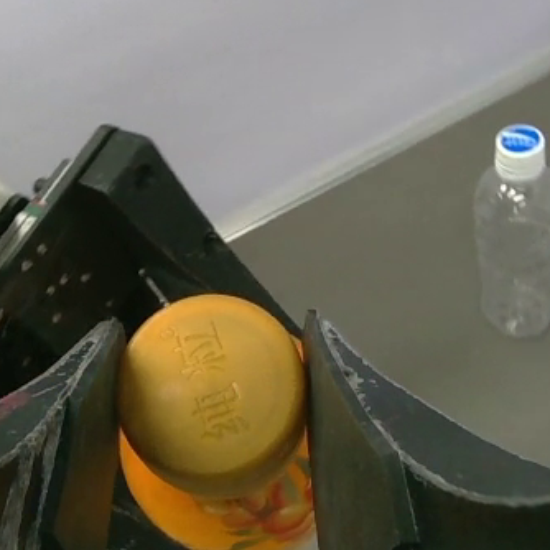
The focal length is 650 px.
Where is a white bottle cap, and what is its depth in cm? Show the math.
Pixel: (519, 142)
Edges: (519, 125), (519, 181)
Span in pixels = 181 − 125 = 56 px
Actual span ≈ 3.7 cm
Depth = focal length × actual span ÷ span in pixels = 650 × 3.7 ÷ 56 = 42.9 cm
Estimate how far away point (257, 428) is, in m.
0.125
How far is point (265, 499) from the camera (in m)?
0.146
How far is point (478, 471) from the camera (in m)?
0.068
